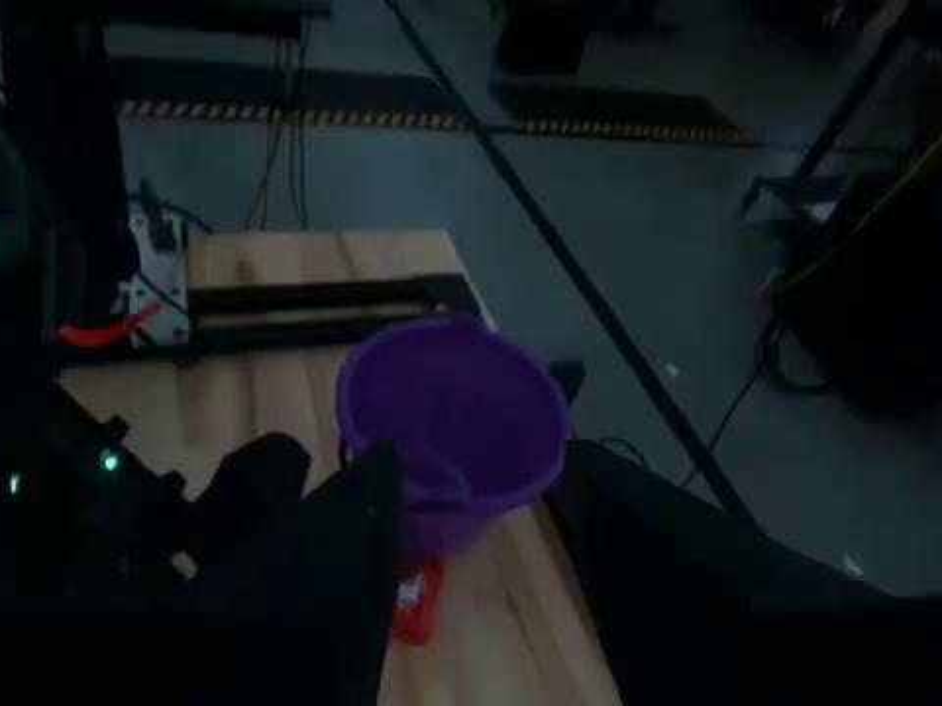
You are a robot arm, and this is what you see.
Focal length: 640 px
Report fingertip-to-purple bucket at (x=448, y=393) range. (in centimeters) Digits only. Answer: 42.5
